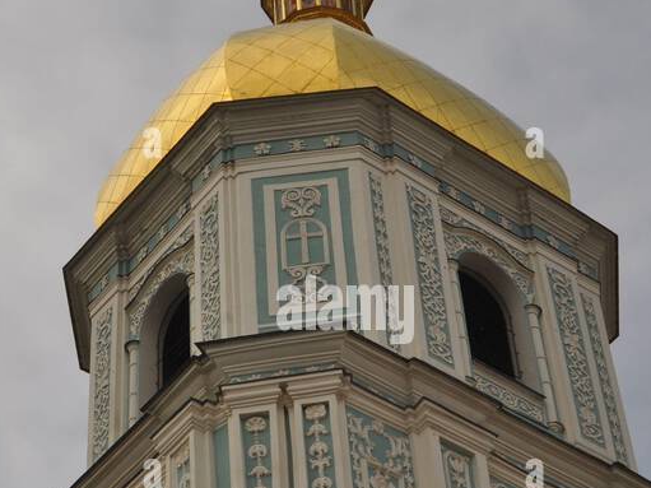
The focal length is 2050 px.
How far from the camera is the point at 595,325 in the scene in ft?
77.5

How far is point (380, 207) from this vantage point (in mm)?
22249

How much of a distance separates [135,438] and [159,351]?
9.60ft

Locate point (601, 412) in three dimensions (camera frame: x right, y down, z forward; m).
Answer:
(3.01, 1.83, 22.23)

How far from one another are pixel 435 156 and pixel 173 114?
10.9ft

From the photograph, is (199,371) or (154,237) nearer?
(199,371)

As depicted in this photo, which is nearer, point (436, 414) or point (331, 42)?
point (436, 414)

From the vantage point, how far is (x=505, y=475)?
787 inches

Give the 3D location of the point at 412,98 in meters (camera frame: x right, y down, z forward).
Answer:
(1.01, -1.69, 24.11)

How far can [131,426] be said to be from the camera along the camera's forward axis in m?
21.1

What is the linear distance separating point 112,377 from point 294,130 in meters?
3.46

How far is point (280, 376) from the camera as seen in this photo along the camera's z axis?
1957 centimetres

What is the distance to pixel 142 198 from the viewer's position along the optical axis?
24.2 m

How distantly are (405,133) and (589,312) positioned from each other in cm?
300

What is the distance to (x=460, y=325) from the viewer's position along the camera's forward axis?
70.6ft

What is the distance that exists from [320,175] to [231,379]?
142 inches

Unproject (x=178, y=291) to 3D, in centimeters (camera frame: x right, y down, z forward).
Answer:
(-167, 54, 2342)

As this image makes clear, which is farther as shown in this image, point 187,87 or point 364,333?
point 187,87

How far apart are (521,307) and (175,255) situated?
395 cm

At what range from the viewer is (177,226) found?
23.5m

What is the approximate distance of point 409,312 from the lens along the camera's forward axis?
68.9ft
